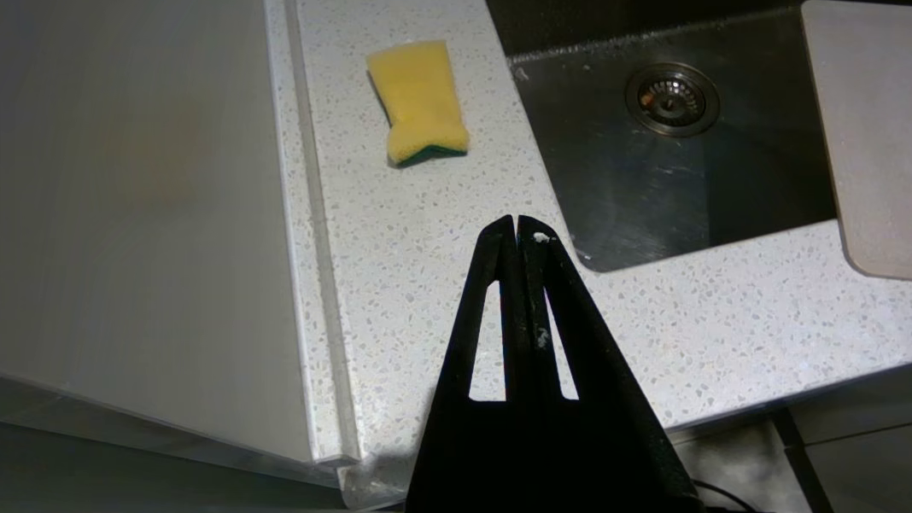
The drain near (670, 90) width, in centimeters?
11.8 cm.
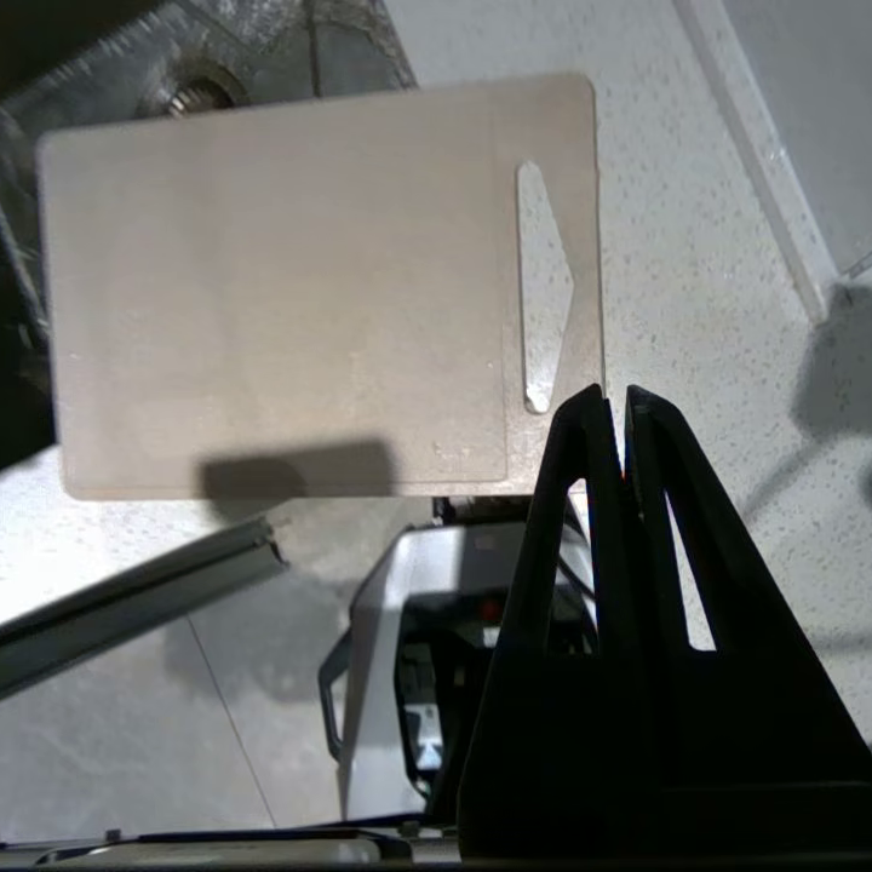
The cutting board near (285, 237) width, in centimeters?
25.2 cm.
